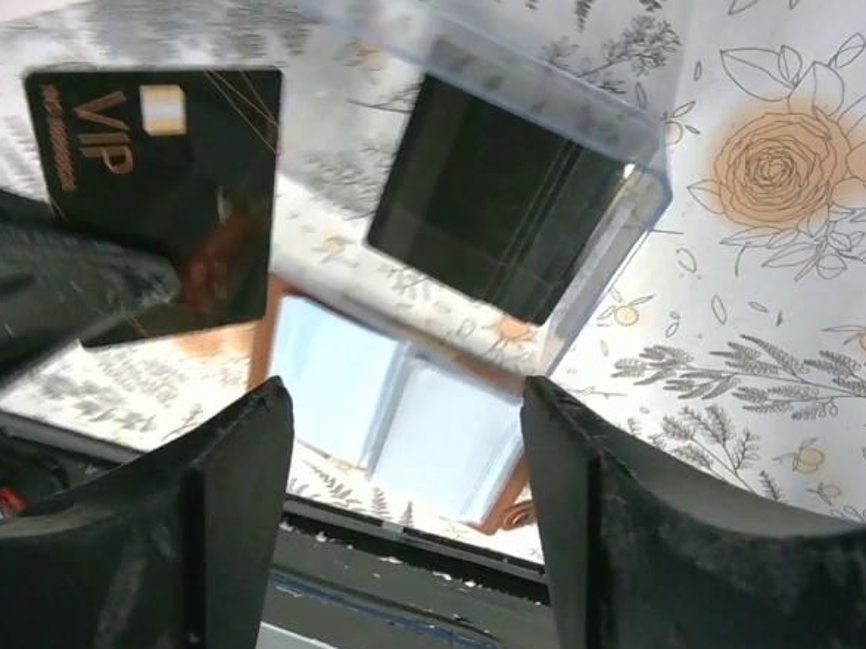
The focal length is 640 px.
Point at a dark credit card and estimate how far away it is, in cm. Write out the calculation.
Location: (158, 137)
Opposite edges: (53, 208), (271, 208)
Span in the image = 271 - 53 = 218 px
Actual span ≈ 5.1 cm
Depth = focal length * actual span / span in the image = 640 * 5.1 / 218 = 15.0 cm
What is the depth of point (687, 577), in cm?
6.2
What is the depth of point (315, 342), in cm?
32.0
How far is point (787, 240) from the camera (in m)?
0.226
